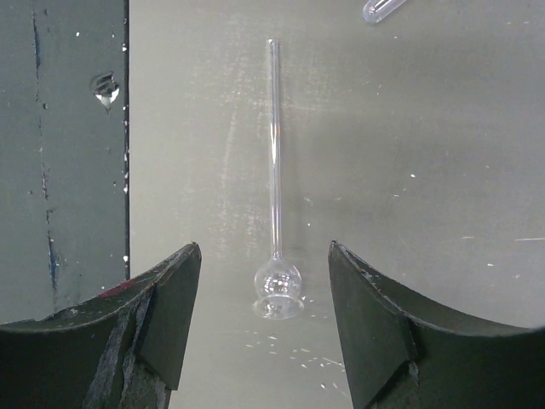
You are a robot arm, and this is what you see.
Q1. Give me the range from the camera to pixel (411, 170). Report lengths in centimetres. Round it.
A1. 21 cm.

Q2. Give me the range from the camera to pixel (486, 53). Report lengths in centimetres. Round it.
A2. 19 cm.

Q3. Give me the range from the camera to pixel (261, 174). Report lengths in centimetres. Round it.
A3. 22 cm.

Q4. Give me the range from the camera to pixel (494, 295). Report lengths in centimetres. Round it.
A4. 22 cm.

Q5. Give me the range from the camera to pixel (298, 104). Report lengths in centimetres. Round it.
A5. 21 cm.

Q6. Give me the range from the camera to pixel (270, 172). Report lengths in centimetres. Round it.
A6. 22 cm.

